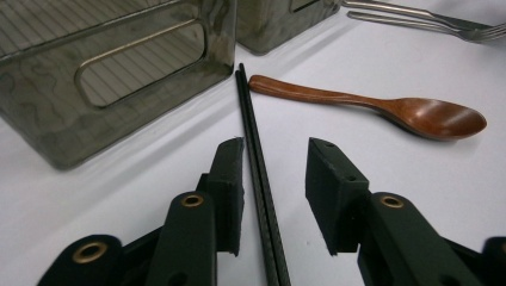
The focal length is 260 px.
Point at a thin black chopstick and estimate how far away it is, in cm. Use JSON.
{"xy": [276, 271], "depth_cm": 13.8}
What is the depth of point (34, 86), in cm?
11.7
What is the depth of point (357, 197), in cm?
7.6
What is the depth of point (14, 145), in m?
0.17
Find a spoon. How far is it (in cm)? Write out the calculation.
Pixel: (442, 120)
Edge pixels: (250, 88), (483, 127)
Span in the image = √((483 - 250)² + (127 - 88)²) = 236 px
True span ≈ 18.2 cm
Distance from the camera = focal length × true span / span in the image = 260 × 18.2 / 236 = 20.1 cm
